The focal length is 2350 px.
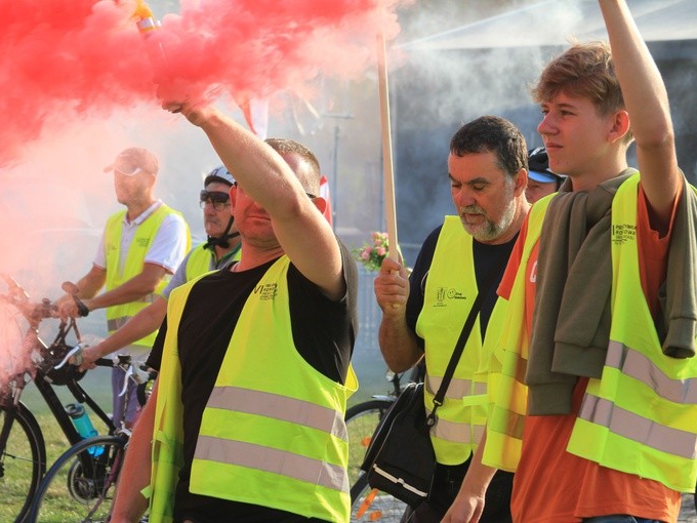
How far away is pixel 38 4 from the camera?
5.52m

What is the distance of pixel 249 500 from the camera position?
6122 mm

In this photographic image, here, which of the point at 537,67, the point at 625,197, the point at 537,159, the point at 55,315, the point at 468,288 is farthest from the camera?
the point at 537,67

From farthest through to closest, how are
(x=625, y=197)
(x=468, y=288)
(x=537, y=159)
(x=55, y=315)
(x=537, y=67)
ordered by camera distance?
(x=537, y=67) > (x=55, y=315) > (x=537, y=159) > (x=468, y=288) > (x=625, y=197)

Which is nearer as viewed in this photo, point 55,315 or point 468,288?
point 468,288

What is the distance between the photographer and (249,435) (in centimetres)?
627

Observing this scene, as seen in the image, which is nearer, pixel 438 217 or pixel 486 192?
pixel 486 192

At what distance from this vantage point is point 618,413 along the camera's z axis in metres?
5.81

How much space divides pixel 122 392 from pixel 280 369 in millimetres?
7517

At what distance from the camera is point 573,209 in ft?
20.2

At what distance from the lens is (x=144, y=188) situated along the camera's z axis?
1479 cm

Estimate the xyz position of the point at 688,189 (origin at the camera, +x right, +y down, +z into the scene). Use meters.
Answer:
(0.85, -0.18, 5.91)

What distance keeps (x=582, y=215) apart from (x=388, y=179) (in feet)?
5.43

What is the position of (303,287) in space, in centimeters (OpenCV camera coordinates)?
(-12, 7, 644)

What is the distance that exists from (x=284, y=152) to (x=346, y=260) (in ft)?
1.62

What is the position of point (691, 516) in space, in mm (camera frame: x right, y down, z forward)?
(2155, 1601, 14796)

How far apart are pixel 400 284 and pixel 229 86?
7.90 ft

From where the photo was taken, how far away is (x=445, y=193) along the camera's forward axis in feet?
94.4

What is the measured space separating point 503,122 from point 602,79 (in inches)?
89.4

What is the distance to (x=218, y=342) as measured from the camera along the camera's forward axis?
6546mm

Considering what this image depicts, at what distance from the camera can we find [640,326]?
5.83 metres

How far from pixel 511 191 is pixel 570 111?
82.3 inches
